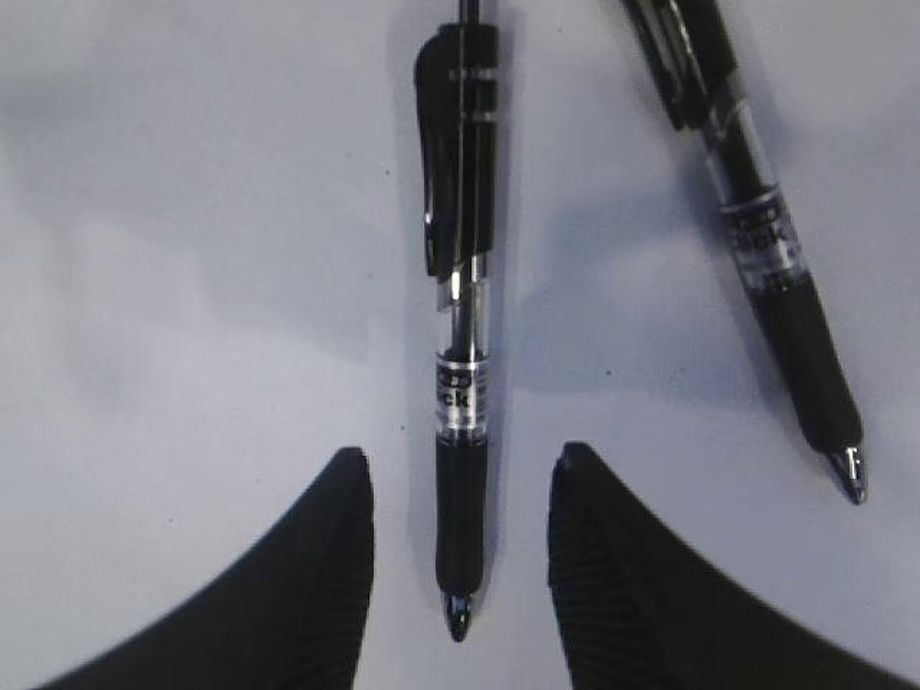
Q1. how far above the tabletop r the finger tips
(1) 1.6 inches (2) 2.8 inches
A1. (1)

